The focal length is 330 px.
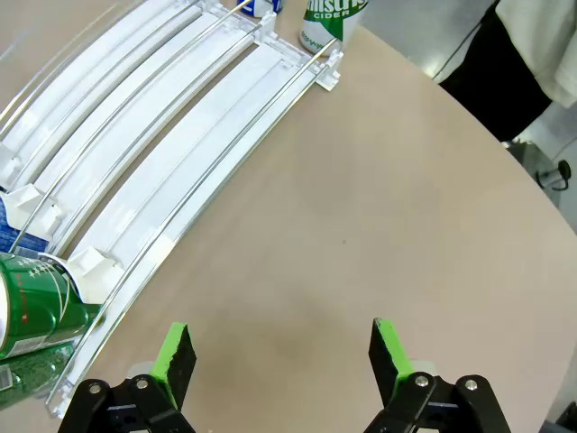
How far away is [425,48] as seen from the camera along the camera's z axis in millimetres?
1499

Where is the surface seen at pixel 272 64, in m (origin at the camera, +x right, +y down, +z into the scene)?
(-0.016, -0.152, 0.283)

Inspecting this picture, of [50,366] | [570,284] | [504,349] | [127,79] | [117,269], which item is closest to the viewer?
[50,366]

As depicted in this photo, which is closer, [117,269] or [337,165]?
[117,269]

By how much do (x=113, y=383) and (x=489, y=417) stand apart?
25.3cm

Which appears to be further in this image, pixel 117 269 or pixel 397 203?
pixel 397 203

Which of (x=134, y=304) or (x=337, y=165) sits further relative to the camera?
(x=337, y=165)

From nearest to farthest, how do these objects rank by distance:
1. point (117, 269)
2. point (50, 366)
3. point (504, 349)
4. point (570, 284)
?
point (50, 366), point (117, 269), point (504, 349), point (570, 284)

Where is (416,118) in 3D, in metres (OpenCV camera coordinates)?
(0.130, -0.110, 0.306)

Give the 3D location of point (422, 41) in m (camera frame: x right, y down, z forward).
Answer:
(0.730, -1.018, 1.507)

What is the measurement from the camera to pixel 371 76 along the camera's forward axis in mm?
307

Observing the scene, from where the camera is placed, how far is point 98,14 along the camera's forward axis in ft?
0.891

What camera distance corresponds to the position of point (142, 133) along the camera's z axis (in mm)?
248

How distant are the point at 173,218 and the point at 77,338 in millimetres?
124

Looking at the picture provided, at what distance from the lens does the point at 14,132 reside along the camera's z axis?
0.743ft

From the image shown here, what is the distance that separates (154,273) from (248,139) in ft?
0.433

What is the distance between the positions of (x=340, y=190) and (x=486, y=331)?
0.206 meters

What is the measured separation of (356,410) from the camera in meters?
0.243

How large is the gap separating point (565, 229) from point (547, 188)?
0.856m

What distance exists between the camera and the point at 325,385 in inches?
9.56

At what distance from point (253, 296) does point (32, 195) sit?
0.632 feet

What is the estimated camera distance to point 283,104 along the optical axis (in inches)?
10.91

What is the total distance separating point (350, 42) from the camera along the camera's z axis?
1.022 ft
